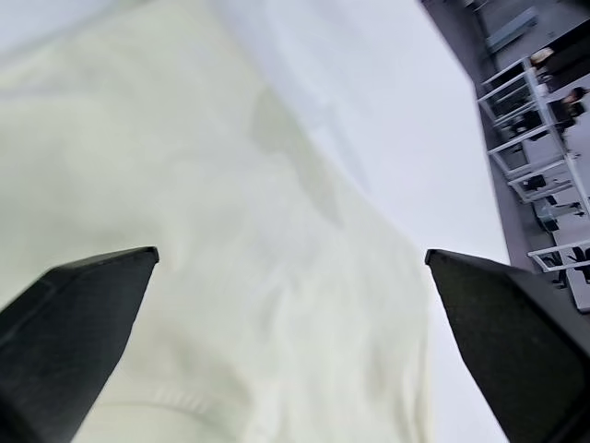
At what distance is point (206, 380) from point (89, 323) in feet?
0.352

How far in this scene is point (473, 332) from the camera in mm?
75

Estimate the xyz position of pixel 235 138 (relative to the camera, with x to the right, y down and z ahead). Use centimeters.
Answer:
(-4.9, -8.2, 23.0)

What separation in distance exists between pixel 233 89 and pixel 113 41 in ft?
0.300

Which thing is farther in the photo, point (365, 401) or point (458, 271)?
point (365, 401)

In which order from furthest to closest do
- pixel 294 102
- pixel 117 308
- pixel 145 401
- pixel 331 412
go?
pixel 294 102
pixel 331 412
pixel 145 401
pixel 117 308

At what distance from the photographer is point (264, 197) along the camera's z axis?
0.230 meters

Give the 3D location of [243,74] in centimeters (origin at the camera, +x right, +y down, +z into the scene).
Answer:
(-4.8, -15.5, 26.4)

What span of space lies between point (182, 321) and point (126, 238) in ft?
0.182

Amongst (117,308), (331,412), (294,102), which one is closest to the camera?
(117,308)

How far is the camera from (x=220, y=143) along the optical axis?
218 millimetres

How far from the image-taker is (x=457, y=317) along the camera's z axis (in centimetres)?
8.3

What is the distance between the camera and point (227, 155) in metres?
0.219

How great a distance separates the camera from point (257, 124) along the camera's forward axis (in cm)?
25.4

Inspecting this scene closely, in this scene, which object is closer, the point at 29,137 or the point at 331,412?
the point at 29,137

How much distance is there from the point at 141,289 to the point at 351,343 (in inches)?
7.72

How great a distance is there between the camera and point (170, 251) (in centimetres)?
16.6

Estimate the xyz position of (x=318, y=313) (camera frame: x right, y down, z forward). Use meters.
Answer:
(0.019, 0.061, 0.229)

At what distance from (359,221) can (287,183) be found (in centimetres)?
10.2

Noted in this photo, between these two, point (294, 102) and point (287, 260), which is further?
point (294, 102)

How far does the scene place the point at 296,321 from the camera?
0.212m

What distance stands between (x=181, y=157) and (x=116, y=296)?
0.448 ft

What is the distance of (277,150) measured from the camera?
261 millimetres
